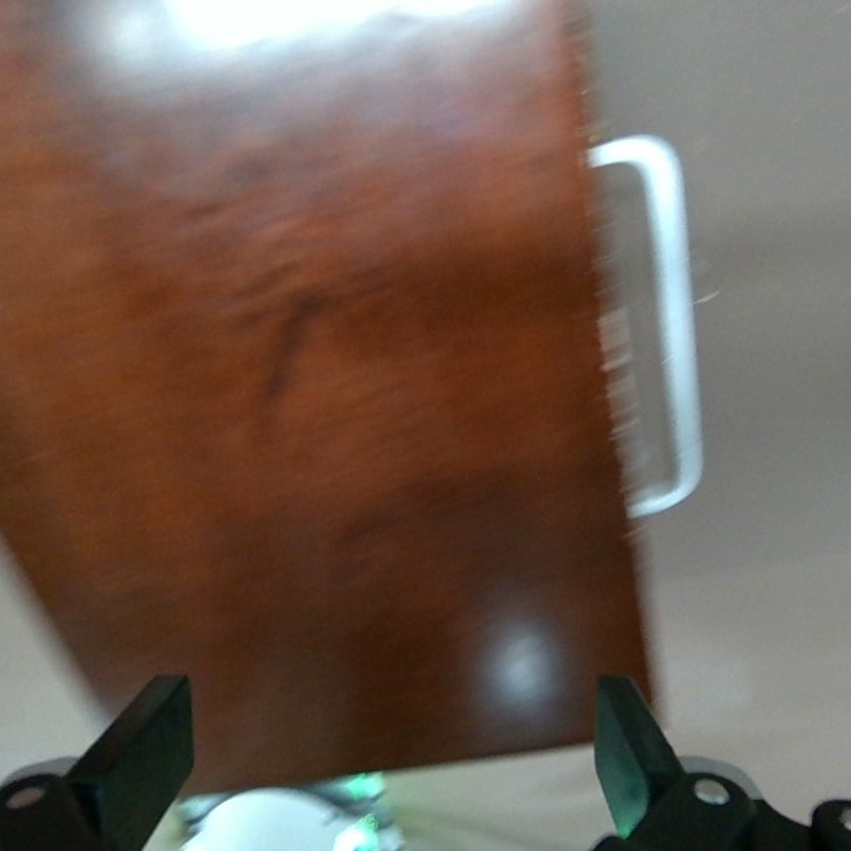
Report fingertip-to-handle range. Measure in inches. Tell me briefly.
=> The gap is 14.0 inches.
